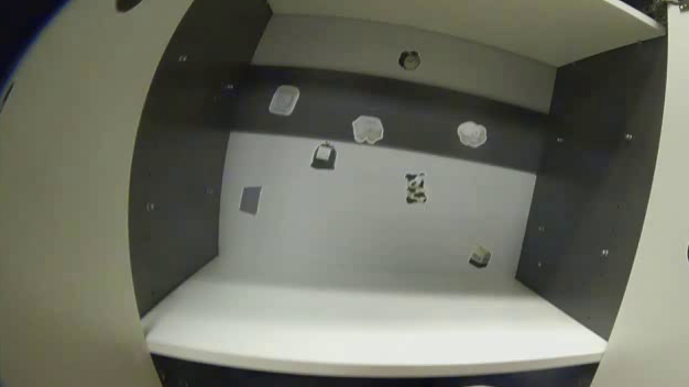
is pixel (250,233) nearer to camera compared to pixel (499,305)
No
